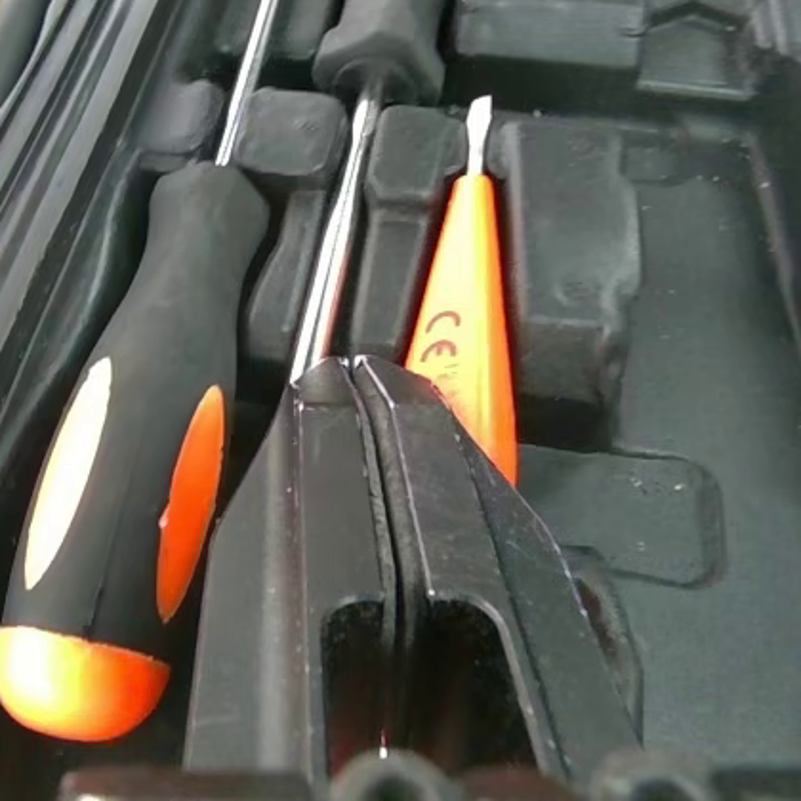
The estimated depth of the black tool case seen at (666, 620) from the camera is 10.6 centimeters.
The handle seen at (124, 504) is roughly 2.2 centimeters across.
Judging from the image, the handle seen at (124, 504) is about 8.5 centimeters long.
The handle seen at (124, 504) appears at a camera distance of 9.6 centimeters.
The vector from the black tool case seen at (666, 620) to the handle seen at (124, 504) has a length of 7.7 centimeters.
